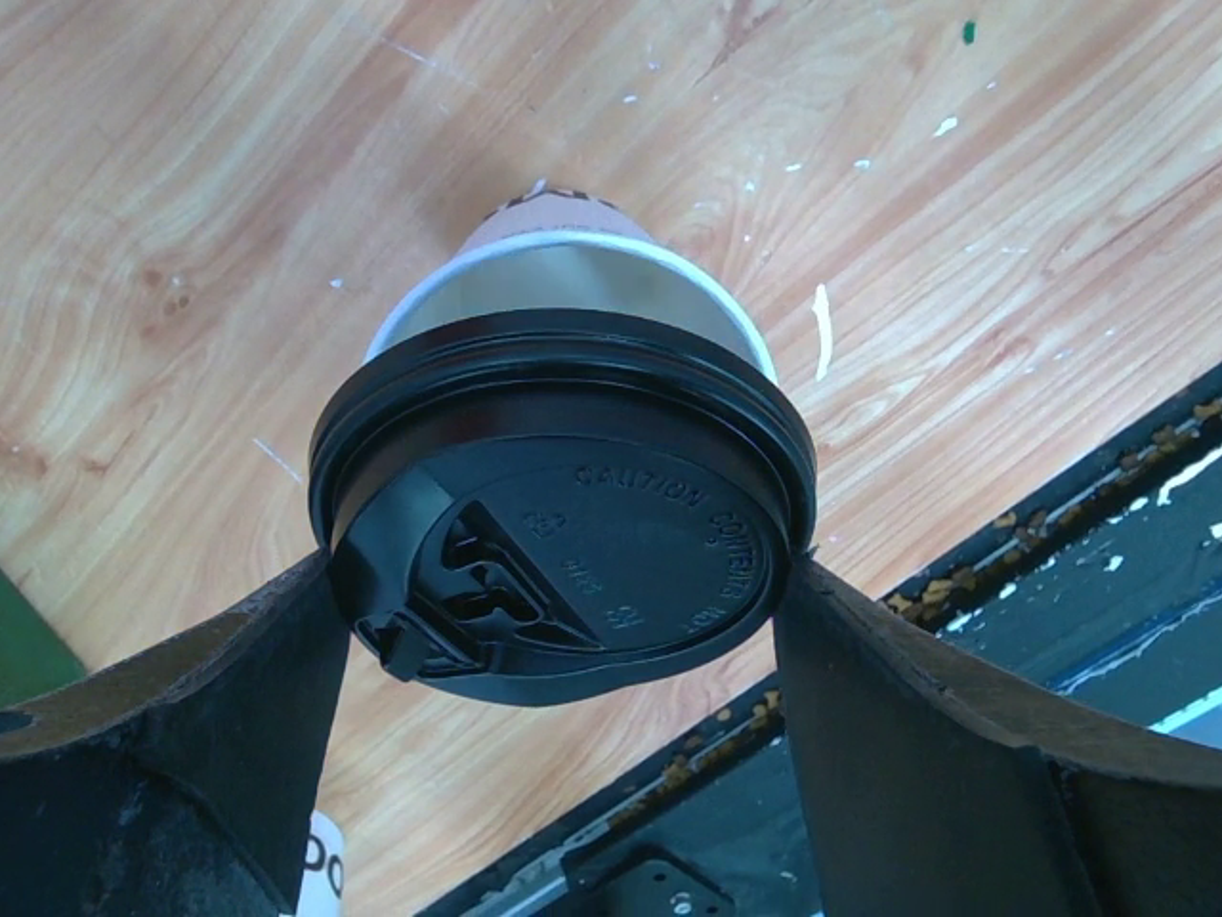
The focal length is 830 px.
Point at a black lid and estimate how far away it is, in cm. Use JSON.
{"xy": [566, 459], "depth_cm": 11.6}
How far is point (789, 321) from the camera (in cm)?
27.7
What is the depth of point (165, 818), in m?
0.074
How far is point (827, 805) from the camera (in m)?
0.113
